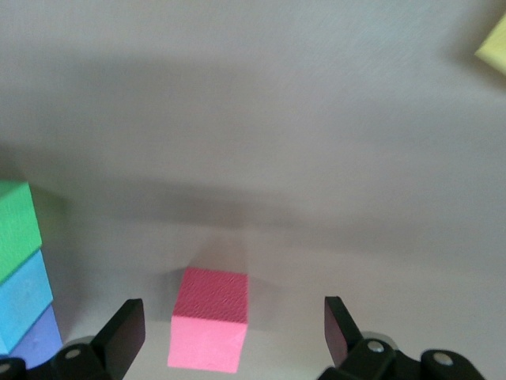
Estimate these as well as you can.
Q: In the horizontal range covered by the red block at x=209, y=316 and the yellow block at x=491, y=51, is the yellow block at x=491, y=51 at the left or right end?
A: Right
Q: Which of the green block at x=20, y=233 or the yellow block at x=491, y=51 would come nearer the other if slid leftward in the camera's view?
A: The yellow block
Q: Reading the photo row by row from the top, which of the green block at x=20, y=233 or the light blue block at x=25, y=293 would you reach first?
A: The green block
Q: Someone meant to say 'the left one' of the red block at x=209, y=316 and the light blue block at x=25, y=293, as the camera sees them, but said 'the right one' by mistake. Which did they intend, the red block at x=209, y=316 or the light blue block at x=25, y=293?
A: The light blue block
